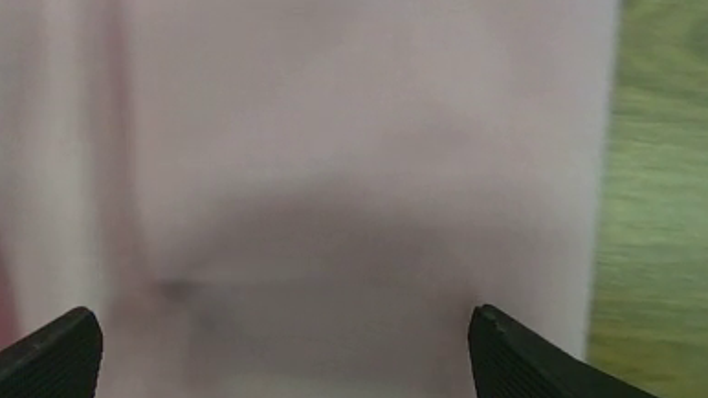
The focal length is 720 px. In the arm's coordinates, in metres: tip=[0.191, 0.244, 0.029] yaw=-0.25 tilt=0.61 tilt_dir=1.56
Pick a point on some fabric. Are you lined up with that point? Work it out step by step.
Fabric: at (233, 70)
Where the gripper would land if it went straight down: (294, 298)
Error right in the image ≈ -0.011 m
Error up in the image ≈ 0.051 m
Image right, in the arm's axes = (cos(yaw), sin(yaw)) = (cos(-0.25), sin(-0.25)) = (0.969, -0.247)
Image up, in the arm's axes = (-sin(yaw), cos(yaw)) = (0.247, 0.969)
Move = error right · image right + error up · image up = -0.011 · (0.969, -0.247) + 0.051 · (0.247, 0.969) = (0.002, 0.052) m
New position = tip + move = (0.191, 0.244) + (0.002, 0.052) = (0.193, 0.296) m
Distance to move = √(0.002² + 0.052²) = 0.052 m
Lined up (within 0.02 m)? 0.052 ≥ 0.02, so no
